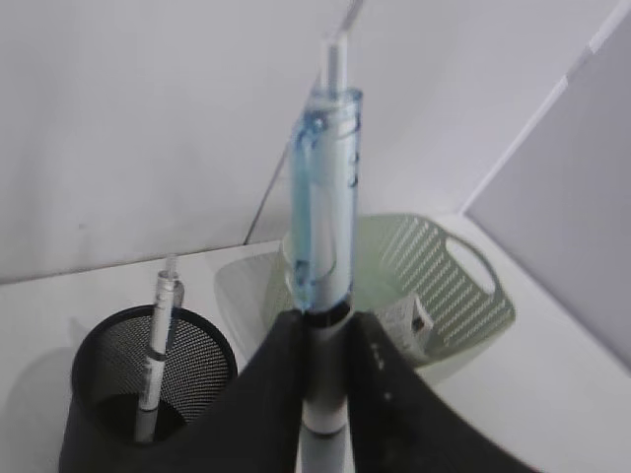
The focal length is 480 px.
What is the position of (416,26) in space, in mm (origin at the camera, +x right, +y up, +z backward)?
(82, 157, -398)

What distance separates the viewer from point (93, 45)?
0.272m

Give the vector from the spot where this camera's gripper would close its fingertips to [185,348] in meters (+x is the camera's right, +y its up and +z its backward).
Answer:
(-0.076, -0.043, -0.157)

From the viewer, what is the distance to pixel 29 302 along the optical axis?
355 millimetres

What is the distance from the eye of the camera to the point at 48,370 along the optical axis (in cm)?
32.4

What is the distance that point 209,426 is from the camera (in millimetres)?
71

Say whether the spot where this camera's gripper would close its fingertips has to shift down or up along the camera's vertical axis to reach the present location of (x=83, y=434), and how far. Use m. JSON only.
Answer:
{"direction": "down", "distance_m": 0.071}

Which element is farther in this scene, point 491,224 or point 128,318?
point 491,224

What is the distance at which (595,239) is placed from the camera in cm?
59.3

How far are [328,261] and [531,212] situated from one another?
622mm

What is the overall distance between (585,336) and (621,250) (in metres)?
0.109

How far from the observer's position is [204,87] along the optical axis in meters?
0.330

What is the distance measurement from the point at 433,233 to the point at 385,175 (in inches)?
3.75

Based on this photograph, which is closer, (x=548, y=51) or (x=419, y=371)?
(x=419, y=371)

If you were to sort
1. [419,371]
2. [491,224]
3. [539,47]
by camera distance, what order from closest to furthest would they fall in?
[419,371] → [539,47] → [491,224]

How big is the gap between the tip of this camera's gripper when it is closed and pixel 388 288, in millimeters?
393

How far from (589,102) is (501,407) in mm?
376

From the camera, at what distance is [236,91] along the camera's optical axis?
0.347 meters

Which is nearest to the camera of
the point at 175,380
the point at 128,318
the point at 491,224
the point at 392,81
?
the point at 128,318

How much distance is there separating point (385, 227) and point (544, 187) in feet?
0.928

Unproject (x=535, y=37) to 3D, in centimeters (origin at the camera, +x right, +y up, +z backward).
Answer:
(22.8, 18.7, -50.6)

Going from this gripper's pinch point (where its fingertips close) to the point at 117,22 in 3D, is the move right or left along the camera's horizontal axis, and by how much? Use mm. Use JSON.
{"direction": "left", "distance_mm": 112}

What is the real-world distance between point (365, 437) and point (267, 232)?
1.339ft

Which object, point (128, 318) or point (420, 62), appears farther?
point (420, 62)

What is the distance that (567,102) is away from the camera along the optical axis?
607 mm

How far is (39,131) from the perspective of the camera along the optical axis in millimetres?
289

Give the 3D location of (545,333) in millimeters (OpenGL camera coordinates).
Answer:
(260, -131, -553)
